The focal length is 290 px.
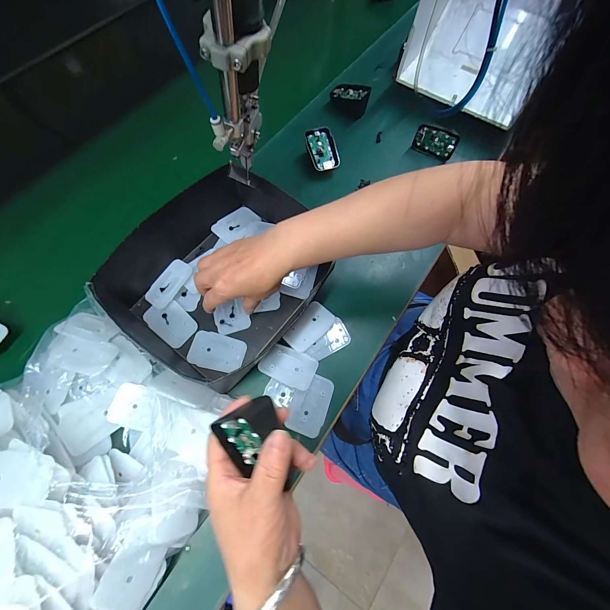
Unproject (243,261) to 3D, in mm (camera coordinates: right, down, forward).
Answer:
(-63, -44, 292)

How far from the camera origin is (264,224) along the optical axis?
43.2 centimetres

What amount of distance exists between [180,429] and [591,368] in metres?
0.347

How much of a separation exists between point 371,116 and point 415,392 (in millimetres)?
493

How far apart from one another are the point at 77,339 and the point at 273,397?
0.244m

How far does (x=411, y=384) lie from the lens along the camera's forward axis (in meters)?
0.291

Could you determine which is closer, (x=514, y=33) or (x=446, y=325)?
(x=446, y=325)

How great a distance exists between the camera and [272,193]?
382mm

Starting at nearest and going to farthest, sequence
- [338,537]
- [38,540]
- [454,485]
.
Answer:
[454,485] < [38,540] < [338,537]

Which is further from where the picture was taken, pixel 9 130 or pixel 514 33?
pixel 9 130

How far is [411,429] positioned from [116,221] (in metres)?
0.901

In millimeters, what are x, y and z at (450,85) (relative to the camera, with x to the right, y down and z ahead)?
(262, -395, 517)

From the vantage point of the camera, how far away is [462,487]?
20.8 cm

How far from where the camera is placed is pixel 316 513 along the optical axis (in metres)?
0.893

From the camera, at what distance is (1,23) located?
2.109ft

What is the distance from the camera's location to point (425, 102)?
1.668ft

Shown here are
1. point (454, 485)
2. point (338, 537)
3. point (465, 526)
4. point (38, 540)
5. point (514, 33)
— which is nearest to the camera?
point (465, 526)

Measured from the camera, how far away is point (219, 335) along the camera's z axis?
378 millimetres

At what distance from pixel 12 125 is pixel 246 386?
71.3 centimetres

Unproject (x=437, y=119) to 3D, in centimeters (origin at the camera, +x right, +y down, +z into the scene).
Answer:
(23.4, -32.9, 51.0)

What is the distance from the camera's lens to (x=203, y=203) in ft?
1.295

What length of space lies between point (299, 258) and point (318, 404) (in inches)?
7.18

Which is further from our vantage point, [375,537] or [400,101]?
[375,537]
